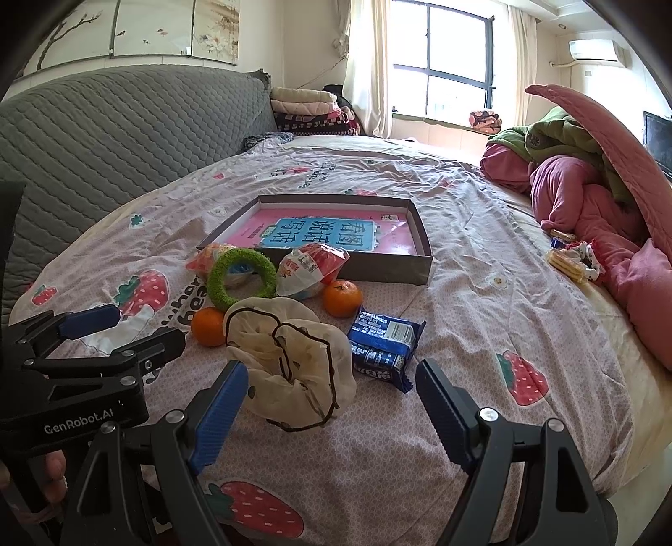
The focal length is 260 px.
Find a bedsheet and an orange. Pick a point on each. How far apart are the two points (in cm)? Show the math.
Bedsheet: pixel (374, 476), depth ≈ 13.8 cm
Orange: pixel (341, 298), depth ≈ 24.0 cm
Difference across the image ≈ 11.8 cm
Depth difference = 24.0 - 13.8 = 10.2 cm
Total distance = √(difference across the image² + depth difference²) = √(11.8² + 10.2²) = 15.6 cm
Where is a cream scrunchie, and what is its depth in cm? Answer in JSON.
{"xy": [297, 359], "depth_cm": 17.9}
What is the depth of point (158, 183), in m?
0.743
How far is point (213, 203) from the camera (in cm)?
50.4
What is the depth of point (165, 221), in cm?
46.1
